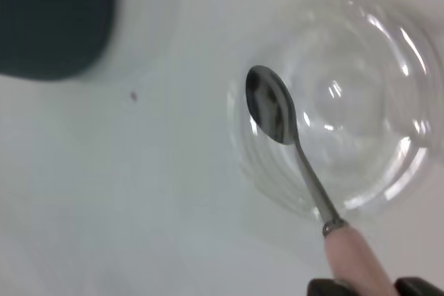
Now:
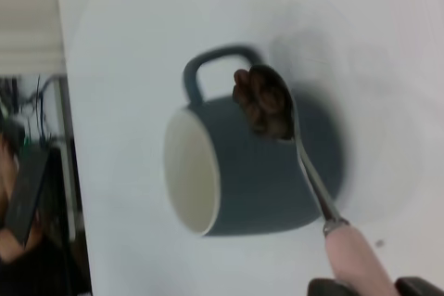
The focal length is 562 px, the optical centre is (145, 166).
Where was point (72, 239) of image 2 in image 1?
out of view
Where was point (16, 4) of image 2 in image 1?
out of view
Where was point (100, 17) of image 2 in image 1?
out of view
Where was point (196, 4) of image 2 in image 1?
out of view
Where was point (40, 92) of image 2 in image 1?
out of view
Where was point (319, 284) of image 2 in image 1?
on the gripper
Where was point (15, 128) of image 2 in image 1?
out of view
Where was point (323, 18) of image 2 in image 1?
out of view
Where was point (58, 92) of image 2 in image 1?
out of view
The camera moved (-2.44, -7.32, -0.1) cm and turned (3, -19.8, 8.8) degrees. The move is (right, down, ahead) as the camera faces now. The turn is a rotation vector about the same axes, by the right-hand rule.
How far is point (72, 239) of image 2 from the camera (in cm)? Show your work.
Same point in image 1: out of view, so can't triangulate
Estimated depth ~ 137.4 cm
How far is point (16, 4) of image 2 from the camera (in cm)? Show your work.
Same point in image 1: out of view, so can't triangulate
Estimated depth ~ 86.8 cm
